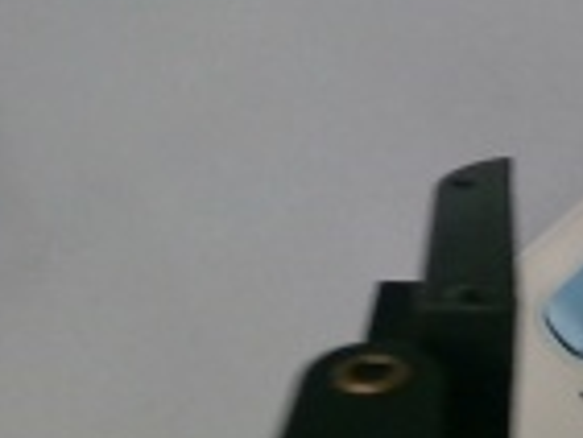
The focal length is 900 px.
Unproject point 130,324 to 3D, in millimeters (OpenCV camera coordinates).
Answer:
(-35, 23, 215)

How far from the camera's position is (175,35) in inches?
9.52

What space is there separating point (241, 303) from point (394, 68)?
2.49 inches

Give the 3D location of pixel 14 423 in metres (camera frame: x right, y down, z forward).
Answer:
(-0.060, 0.045, 0.220)

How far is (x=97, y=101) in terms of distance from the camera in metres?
0.25

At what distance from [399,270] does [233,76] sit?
2.78 inches

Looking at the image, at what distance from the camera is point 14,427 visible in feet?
0.72

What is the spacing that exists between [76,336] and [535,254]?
117 millimetres

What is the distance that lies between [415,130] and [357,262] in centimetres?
3.2

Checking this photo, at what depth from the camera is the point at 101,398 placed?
211mm

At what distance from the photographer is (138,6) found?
0.826ft

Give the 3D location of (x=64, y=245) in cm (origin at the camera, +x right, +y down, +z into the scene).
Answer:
(-5.3, 0.6, 23.2)

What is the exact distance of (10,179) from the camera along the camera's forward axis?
249mm

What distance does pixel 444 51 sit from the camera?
0.663ft

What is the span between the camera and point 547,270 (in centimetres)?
14.4

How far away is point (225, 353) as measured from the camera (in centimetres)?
20.1
